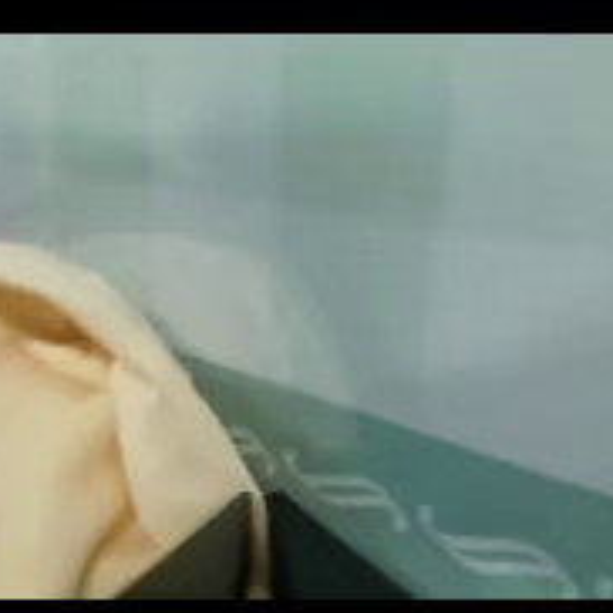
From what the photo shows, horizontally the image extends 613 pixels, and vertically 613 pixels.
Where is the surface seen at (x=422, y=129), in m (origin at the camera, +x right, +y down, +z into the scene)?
(0.020, -0.030, 0.136)

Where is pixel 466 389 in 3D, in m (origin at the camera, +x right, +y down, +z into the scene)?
(0.028, 0.015, 0.138)

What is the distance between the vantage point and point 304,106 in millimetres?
151

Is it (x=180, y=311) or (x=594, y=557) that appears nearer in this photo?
(x=594, y=557)

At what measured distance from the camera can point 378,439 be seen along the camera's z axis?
15.6 centimetres

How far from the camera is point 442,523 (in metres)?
0.15

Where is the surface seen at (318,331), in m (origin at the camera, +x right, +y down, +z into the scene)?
(0.002, 0.005, 0.159)

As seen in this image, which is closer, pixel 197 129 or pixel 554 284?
pixel 554 284

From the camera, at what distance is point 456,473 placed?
0.478 ft

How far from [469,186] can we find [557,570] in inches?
2.70

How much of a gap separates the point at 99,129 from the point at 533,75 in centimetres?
11.1

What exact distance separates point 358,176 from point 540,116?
0.04 meters

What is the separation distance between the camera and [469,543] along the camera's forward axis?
147 mm

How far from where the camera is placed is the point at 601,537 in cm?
13.1

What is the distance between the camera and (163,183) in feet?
0.59

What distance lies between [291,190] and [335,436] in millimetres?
52

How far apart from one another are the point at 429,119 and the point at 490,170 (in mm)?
14

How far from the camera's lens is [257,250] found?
16.6cm

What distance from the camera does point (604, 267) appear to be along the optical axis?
0.12 meters

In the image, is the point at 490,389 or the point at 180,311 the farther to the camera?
the point at 180,311
